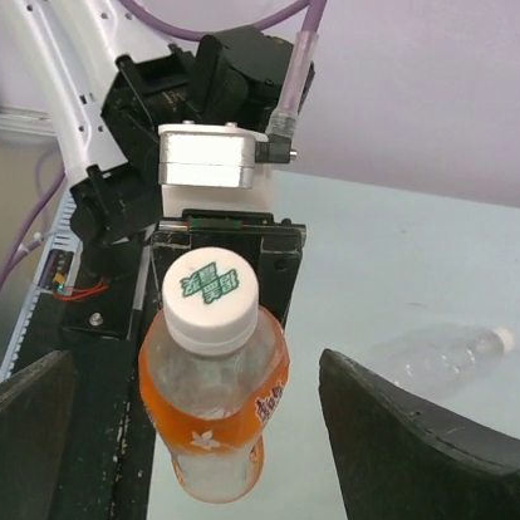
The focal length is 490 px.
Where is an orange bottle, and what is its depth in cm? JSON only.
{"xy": [214, 352], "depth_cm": 15.8}
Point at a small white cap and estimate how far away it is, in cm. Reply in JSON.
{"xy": [508, 338], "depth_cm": 55.8}
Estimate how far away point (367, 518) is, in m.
0.11
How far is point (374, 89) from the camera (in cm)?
72.6
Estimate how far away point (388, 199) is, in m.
0.77
